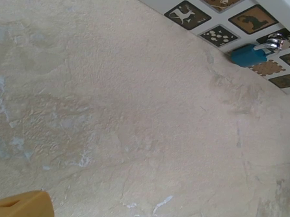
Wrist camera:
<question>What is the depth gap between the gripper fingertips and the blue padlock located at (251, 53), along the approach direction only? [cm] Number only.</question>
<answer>15.7</answer>
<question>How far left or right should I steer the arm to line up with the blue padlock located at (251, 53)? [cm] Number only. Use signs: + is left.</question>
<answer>-6.8</answer>
